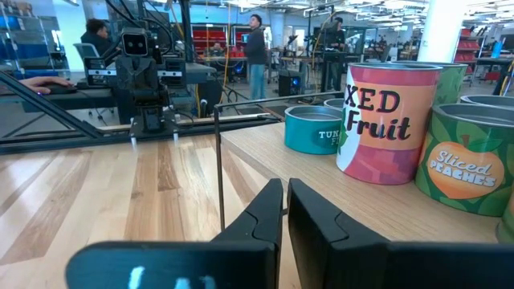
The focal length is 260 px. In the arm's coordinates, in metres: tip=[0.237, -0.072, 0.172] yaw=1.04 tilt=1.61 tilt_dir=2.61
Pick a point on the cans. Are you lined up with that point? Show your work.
Cans: pixel (389, 120)
Where the gripper would land, going straight down: below the picture
Gap right in the picture ≈ 0.075 m
Gap up in the picture ≈ 0.073 m
Picture right, in the arm's axes = (cos(yaw), sin(yaw)) = (cos(1.04), sin(1.04)) = (0.506, 0.862)
Picture up, in the arm's axes = (-sin(yaw), cos(yaw)) = (-0.862, 0.506)
Move = gap right · picture right + gap up · picture up = 0.075 · (0.506, 0.862) + 0.073 · (-0.862, 0.506) = (-0.025, 0.102) m
Goal = tip + move = (0.237, -0.072) + (-0.025, 0.102) = (0.212, 0.030) m
Length of the move = √((-0.025)² + 0.102²) = 0.105 m
Lined up (within 0.02 m)? 0.105 ≥ 0.02, so no
